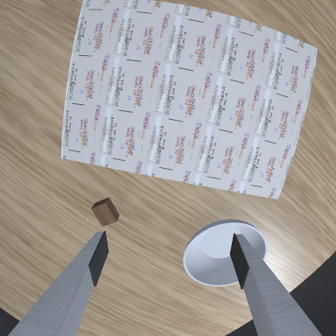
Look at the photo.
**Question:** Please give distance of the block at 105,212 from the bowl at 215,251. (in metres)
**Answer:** 0.166 metres

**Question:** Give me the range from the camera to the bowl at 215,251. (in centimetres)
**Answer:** 30.7 centimetres

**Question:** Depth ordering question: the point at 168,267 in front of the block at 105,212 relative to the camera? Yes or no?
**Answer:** No

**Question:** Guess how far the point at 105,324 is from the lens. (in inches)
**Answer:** 15.6 inches

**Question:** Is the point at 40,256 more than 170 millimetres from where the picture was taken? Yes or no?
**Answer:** Yes

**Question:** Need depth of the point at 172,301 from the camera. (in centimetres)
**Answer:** 35.4 centimetres

